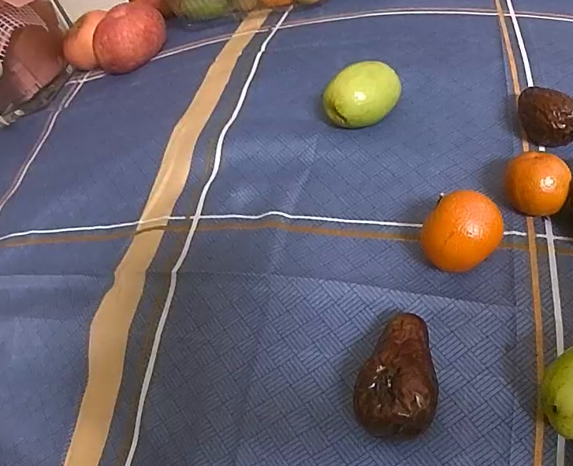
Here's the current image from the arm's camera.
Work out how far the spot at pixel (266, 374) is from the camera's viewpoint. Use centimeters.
Depth: 21.7 cm.
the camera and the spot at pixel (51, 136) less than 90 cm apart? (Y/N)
Y
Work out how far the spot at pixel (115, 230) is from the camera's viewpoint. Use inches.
It's roughly 12.4 in from the lens.
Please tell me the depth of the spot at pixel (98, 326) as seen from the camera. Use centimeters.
About 26.9 cm.
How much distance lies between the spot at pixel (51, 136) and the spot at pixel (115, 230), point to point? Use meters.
Estimated: 0.206 m.
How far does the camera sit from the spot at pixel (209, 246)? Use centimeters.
Maybe 27.6 cm.
